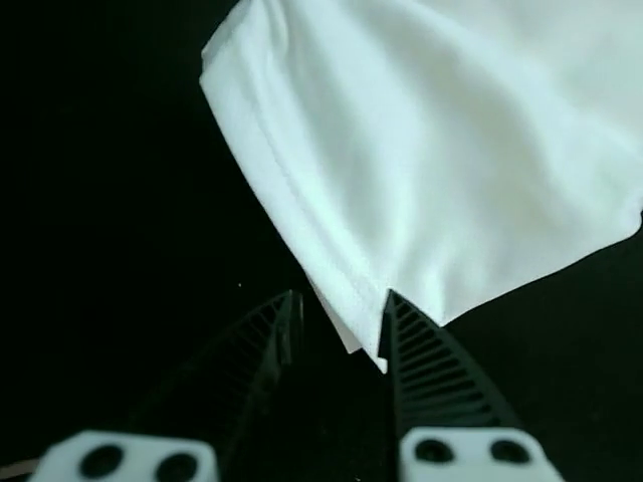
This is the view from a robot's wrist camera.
Hey, which is nearer the camera, the spot at (120, 460) or the spot at (410, 23)?
Answer: the spot at (120, 460)
What is the direct line distance between the spot at (271, 244) and the spot at (120, 460)? Roughly is fine.
Answer: 3 in
In this picture, how far from the camera is the spot at (350, 147)? Roughly is fine.
Answer: 5 in
So how far is the spot at (350, 147) from the spot at (568, 83)? Roughly is fine.
Answer: 3 in
